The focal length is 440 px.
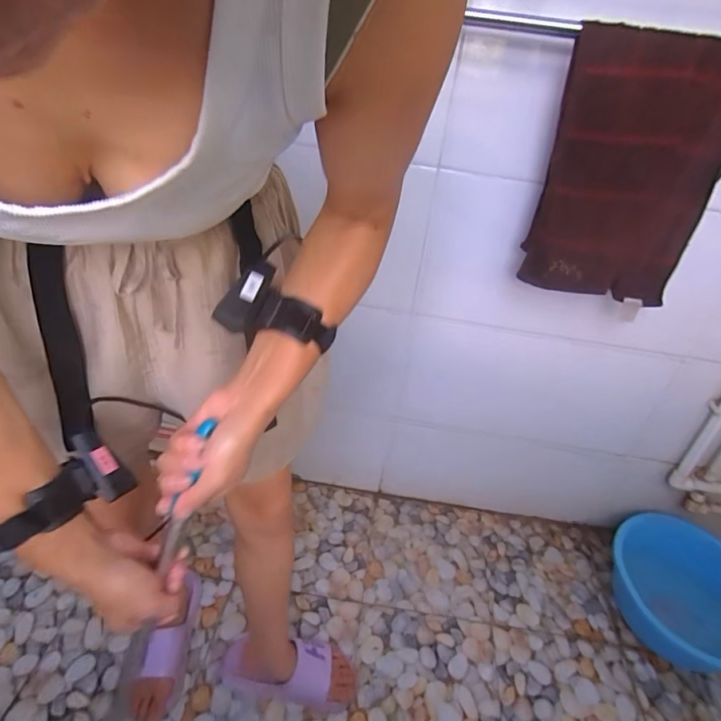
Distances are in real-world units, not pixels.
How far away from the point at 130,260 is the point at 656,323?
1.026 metres

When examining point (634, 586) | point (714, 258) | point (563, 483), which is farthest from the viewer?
point (563, 483)

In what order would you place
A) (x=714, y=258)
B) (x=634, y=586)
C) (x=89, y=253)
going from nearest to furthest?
(x=89, y=253), (x=714, y=258), (x=634, y=586)

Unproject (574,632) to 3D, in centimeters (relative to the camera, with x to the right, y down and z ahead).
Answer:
(50.6, 63.9, 101.5)

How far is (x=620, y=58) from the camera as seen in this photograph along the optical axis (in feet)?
1.824

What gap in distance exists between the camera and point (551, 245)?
0.694m

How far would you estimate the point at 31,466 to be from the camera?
35.1cm

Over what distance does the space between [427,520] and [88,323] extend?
1.048m

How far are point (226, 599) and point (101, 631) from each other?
0.243 meters

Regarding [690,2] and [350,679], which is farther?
[350,679]

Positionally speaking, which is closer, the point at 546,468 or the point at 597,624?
the point at 597,624

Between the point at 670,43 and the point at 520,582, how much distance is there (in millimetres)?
1131

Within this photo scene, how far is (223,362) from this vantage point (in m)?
0.492

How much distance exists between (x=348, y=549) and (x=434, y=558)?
22.7 cm

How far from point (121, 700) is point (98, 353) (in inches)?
30.24

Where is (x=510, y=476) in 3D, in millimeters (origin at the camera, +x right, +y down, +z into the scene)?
(435, 333, 1243)

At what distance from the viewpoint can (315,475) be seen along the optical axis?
128.8cm

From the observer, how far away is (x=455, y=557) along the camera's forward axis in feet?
3.787

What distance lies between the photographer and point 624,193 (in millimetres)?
638

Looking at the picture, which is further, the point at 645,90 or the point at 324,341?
the point at 645,90

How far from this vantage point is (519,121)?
2.658 feet

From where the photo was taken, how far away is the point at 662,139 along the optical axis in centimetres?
59.1

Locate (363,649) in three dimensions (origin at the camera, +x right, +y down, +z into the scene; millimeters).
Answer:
(8, 625, 960)
